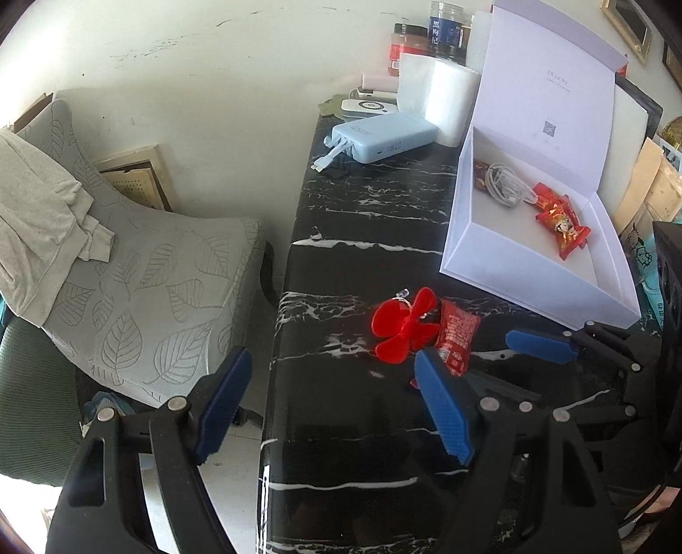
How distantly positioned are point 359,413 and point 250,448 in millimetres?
805

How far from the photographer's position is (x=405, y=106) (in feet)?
1.179

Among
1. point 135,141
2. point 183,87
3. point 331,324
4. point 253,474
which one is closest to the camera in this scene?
point 331,324

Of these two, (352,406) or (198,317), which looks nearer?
(352,406)

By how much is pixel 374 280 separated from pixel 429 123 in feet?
0.928

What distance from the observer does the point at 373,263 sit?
0.220 m

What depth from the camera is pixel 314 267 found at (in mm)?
214

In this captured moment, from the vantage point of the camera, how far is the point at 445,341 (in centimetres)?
17.4

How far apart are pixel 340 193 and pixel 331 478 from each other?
0.812 ft

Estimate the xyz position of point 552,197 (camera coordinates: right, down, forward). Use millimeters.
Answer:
(278, -103, 262)

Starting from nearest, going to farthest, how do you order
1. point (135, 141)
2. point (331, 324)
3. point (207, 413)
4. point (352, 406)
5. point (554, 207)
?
1. point (207, 413)
2. point (352, 406)
3. point (331, 324)
4. point (554, 207)
5. point (135, 141)

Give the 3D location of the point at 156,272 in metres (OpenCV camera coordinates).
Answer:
(-0.421, -0.010, 0.515)

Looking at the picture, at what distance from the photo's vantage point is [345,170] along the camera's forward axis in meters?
0.293

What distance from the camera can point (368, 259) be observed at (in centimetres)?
22.1

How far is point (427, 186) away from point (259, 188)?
1.630ft

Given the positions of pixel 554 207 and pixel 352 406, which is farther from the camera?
pixel 554 207

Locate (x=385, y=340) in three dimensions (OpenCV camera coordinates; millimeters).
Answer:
(31, 44, 182)

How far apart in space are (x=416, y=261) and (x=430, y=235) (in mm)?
38

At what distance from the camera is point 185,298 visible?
19.54 inches

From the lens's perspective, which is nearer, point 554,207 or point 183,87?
point 554,207

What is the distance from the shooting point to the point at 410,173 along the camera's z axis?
30.0cm

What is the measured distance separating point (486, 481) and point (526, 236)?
286 mm

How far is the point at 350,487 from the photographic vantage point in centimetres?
12.5
